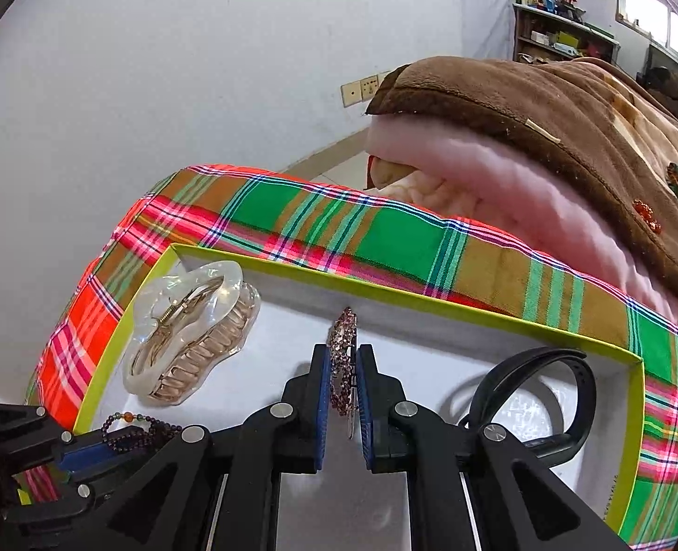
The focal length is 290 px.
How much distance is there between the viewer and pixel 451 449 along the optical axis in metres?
0.059

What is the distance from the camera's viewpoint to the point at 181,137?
0.661m

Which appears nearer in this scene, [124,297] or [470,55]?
[124,297]

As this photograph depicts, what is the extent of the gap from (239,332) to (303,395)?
74mm

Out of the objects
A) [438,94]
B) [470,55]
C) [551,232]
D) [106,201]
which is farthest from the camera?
[470,55]

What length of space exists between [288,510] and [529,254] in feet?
0.627

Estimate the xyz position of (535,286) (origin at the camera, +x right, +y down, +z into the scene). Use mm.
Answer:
(112, 6, 136)

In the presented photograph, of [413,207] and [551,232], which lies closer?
[413,207]

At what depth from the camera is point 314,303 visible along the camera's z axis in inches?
5.81

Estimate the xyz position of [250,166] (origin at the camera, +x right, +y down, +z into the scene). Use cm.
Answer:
(-29.2, -36.0, 86.7)

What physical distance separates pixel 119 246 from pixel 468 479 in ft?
1.048

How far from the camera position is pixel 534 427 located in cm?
9.8

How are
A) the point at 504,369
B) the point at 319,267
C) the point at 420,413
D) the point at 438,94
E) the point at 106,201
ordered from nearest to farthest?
the point at 420,413 < the point at 504,369 < the point at 319,267 < the point at 438,94 < the point at 106,201

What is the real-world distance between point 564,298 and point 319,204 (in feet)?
0.563

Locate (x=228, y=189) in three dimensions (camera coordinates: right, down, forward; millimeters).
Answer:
(-96, -75, 231)

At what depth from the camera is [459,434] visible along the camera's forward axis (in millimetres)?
68

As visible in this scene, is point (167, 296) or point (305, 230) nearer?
point (167, 296)

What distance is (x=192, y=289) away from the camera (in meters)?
0.136

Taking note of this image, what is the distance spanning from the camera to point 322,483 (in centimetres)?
10.4

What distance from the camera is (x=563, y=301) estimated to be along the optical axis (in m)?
0.128

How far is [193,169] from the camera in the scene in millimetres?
271

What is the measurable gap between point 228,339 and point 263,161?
0.877 meters

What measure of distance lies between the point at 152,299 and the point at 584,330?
9.45 inches
